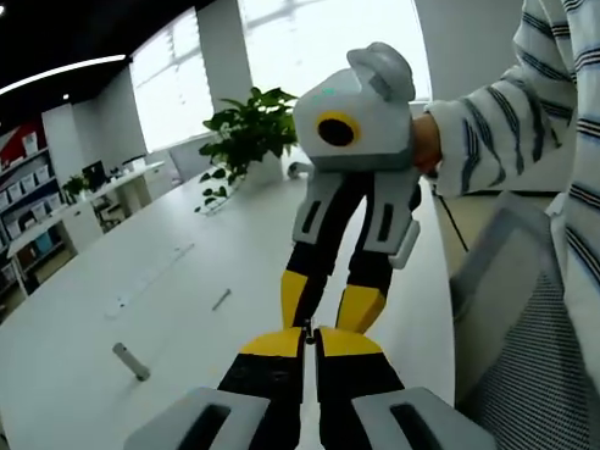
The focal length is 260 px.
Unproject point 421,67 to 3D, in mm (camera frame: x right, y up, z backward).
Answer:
(1076, 1392, -1798)

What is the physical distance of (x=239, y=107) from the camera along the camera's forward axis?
83.0cm

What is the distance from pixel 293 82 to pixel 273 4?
939 millimetres

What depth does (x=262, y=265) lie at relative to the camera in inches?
19.28

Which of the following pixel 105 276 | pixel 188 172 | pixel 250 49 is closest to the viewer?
pixel 105 276

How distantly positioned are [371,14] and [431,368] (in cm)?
257.7

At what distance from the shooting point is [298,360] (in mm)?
87

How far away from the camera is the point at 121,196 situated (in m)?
3.089

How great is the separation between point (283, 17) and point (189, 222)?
2403 millimetres

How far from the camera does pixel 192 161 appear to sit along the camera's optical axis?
5.309 ft

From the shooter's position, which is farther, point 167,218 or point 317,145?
point 167,218

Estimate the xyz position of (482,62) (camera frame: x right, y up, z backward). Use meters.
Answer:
(1.569, 1.384, -1.472)

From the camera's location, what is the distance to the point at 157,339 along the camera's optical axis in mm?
345

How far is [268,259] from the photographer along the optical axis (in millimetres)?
505

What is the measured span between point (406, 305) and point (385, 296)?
8.43 inches

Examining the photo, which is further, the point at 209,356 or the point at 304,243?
the point at 209,356

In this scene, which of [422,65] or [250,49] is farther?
[250,49]

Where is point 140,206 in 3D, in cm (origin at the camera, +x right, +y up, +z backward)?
(-218.6, 23.0, -305.4)

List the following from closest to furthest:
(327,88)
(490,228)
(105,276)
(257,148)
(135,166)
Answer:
1. (327,88)
2. (490,228)
3. (105,276)
4. (257,148)
5. (135,166)

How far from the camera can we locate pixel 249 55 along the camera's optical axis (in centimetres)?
226.0

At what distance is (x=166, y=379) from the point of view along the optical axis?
0.273 metres

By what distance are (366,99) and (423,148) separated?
0.089 meters

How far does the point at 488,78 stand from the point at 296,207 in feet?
7.210
